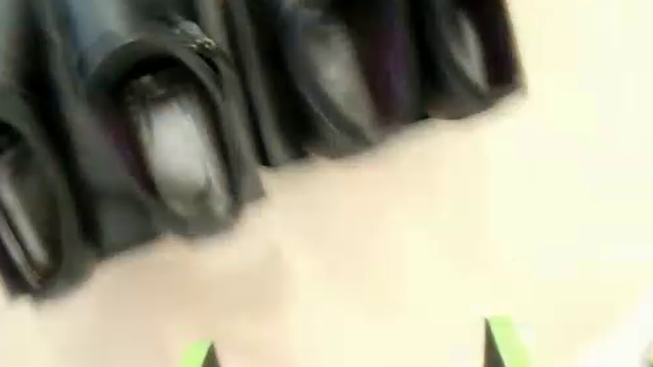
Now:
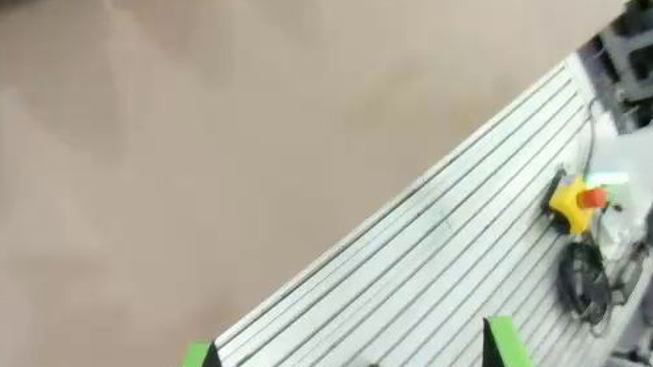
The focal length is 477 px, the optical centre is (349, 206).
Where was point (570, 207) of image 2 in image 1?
out of view
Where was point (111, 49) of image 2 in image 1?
[282, 287]
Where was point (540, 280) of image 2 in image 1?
out of view
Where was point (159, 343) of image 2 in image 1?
out of view
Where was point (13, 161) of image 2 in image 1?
out of view
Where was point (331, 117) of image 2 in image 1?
[479, 346]
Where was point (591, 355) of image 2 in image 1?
out of view
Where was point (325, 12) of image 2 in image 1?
[489, 236]
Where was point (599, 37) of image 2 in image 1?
out of view
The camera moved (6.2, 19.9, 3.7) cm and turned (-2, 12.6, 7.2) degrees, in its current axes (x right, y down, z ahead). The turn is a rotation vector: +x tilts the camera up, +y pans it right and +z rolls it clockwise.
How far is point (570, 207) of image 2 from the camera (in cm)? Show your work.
Match in image 1: out of view, so can't triangulate
Estimated depth ≈ 75.7 cm
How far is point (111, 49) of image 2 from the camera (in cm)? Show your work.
Match in image 1: (282, 287)
Lens distortion: too large to triangulate
Estimated depth ≈ 34.9 cm
